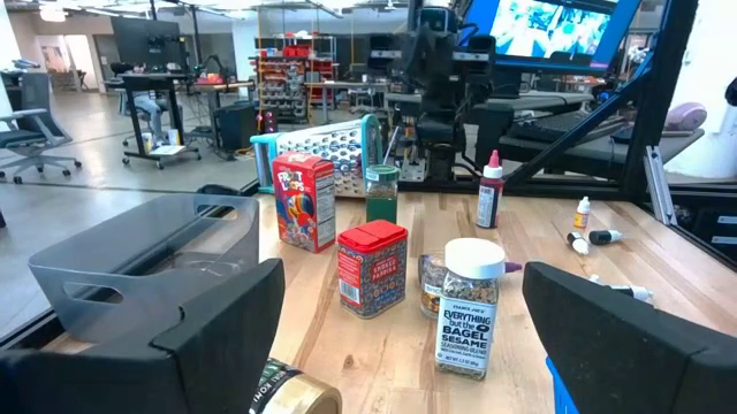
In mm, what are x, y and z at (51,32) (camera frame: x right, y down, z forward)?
(-3211, -1786, 3702)

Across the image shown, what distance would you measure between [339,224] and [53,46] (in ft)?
15.62

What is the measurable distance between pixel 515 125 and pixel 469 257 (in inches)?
32.45

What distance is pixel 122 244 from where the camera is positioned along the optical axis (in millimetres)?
449

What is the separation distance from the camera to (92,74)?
3.93 m

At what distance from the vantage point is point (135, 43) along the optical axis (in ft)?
10.78

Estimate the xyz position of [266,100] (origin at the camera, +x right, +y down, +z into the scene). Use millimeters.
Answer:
(-1113, -1167, 3937)

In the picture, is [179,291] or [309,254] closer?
[179,291]

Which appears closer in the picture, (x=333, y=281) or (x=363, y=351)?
(x=363, y=351)

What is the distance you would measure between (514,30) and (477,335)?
98.5cm

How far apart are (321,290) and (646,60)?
0.69 meters

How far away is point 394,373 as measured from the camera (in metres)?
0.34

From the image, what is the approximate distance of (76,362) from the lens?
41mm

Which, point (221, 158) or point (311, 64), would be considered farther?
point (311, 64)

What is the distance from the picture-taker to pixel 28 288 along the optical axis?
159.5cm

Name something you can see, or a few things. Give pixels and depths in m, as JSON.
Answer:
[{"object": "office chair", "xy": [29, 131], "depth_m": 3.319}, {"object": "big blue-lit screen", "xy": [546, 23], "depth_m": 1.057}]

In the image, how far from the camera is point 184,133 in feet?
12.02

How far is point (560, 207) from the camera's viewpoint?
69.1 cm
